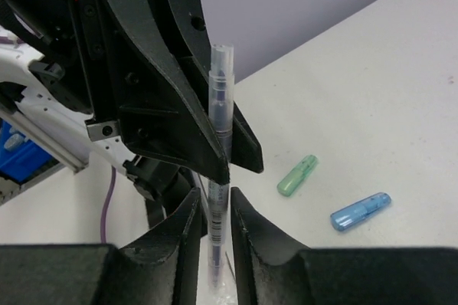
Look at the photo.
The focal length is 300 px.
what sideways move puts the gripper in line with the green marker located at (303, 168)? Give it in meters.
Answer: right by 0.141 m
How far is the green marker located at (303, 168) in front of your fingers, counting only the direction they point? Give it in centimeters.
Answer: 21.4 cm
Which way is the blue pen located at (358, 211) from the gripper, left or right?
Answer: right
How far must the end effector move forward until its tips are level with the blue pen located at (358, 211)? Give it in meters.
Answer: 0.119 m
